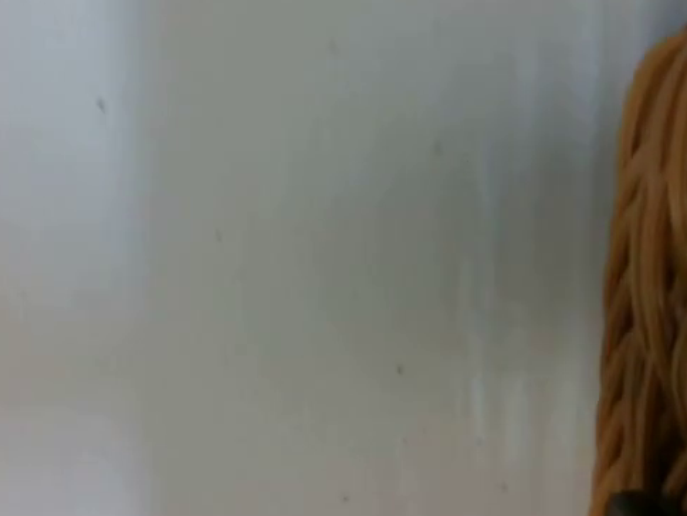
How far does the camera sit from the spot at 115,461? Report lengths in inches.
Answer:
5.9 in
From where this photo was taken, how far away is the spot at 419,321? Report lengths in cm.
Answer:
16.0 cm
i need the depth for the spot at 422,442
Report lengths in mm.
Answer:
164 mm
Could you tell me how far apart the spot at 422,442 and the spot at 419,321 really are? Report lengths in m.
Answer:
0.024 m
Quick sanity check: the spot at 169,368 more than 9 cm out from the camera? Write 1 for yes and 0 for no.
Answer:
1
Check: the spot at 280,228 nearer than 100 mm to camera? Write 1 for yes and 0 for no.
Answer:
0
